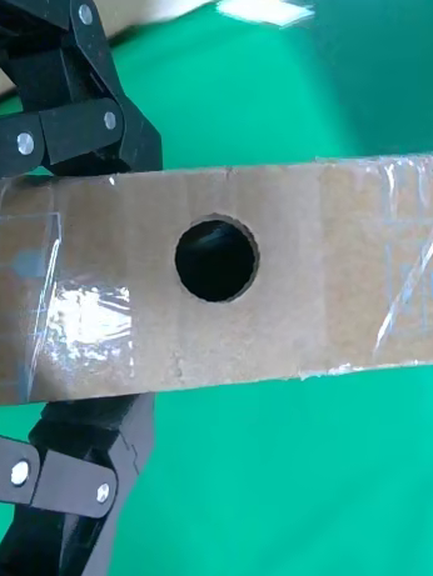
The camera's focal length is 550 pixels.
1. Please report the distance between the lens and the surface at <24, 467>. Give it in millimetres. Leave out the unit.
93
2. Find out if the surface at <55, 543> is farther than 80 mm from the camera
yep
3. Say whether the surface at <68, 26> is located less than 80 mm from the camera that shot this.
nope
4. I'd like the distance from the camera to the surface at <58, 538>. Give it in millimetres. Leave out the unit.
113
